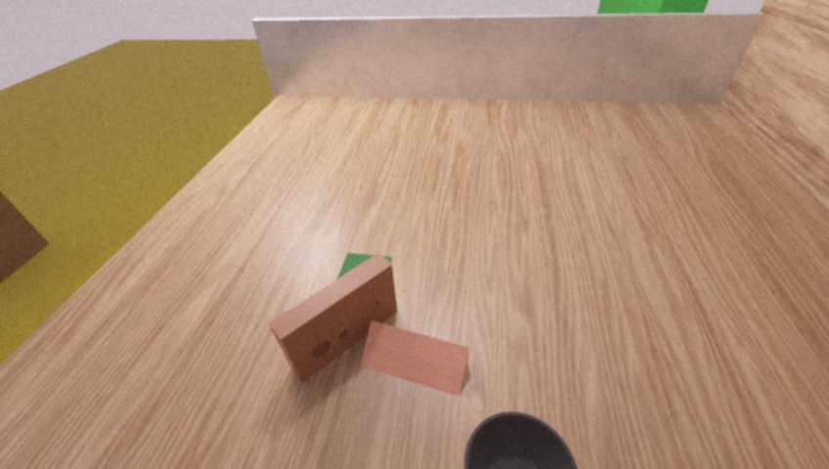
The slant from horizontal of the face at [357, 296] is 90°.
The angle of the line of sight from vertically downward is 48°.
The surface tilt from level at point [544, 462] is 46°.
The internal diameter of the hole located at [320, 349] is 2.4 centimetres.
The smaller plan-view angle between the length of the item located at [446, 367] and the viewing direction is 69°.
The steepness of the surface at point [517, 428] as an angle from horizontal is 64°.
